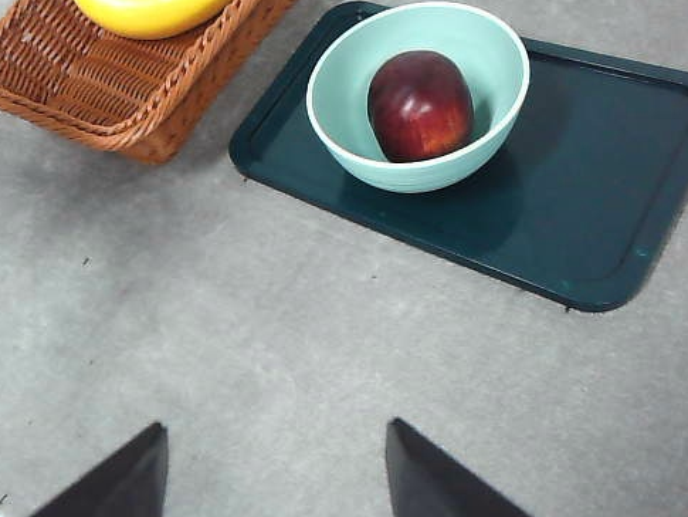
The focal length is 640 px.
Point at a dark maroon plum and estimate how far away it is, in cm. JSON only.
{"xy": [419, 107], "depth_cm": 34.7}
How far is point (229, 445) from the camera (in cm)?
34.6
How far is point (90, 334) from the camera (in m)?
0.406
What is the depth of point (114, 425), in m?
0.371
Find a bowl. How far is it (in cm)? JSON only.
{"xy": [494, 56], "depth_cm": 36.3}
